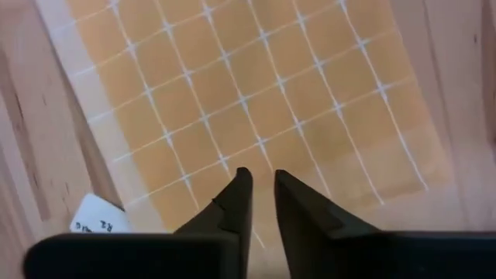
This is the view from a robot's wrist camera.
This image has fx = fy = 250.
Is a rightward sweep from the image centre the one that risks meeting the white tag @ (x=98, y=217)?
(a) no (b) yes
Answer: (a)
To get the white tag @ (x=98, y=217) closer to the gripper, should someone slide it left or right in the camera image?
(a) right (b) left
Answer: (a)
